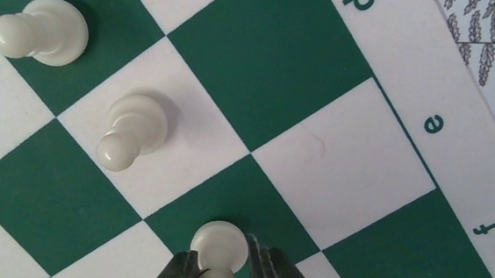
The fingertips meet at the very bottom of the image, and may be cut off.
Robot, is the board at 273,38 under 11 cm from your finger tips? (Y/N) Y
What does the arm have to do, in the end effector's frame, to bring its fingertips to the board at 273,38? 0.9 cm right, 5.4 cm up, 2.2 cm forward
